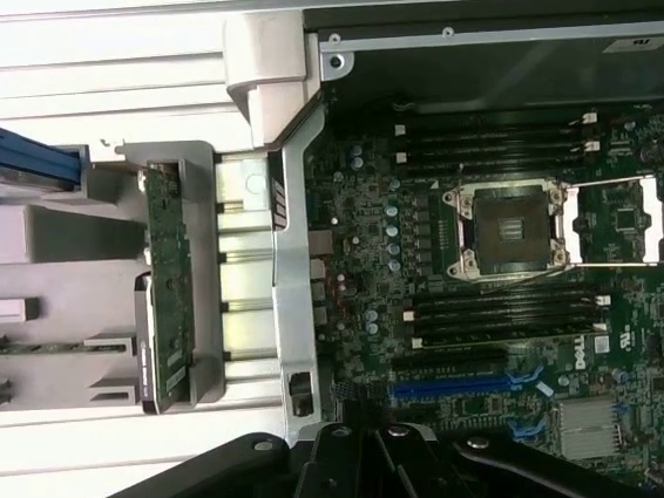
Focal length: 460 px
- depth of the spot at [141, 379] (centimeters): 29.3
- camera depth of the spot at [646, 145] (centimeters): 34.4
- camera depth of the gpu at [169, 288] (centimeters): 30.9
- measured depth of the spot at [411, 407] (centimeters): 35.1
